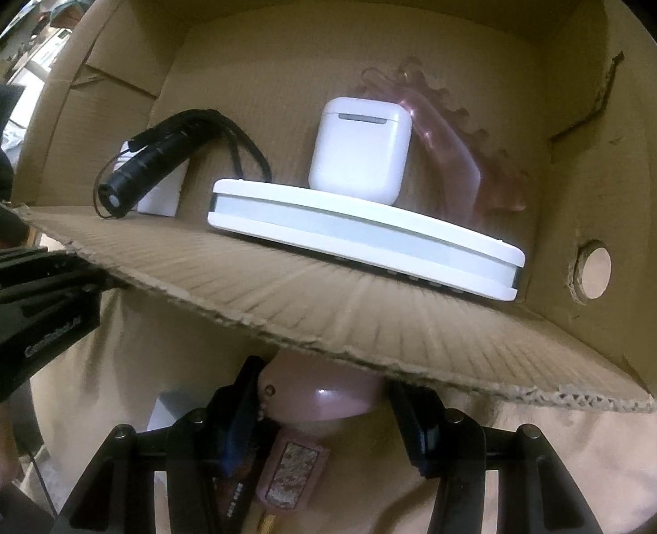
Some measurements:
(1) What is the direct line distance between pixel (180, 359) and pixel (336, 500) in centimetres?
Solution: 10 cm
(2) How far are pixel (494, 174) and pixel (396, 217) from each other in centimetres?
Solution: 7 cm
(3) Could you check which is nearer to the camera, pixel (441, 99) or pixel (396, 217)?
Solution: Pixel (396, 217)
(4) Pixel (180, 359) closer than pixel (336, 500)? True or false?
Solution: False
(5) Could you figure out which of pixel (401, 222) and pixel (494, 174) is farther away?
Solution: Pixel (494, 174)
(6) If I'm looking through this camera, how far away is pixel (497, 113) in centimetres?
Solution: 10 cm
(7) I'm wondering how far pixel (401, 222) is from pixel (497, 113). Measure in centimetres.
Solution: 9 cm
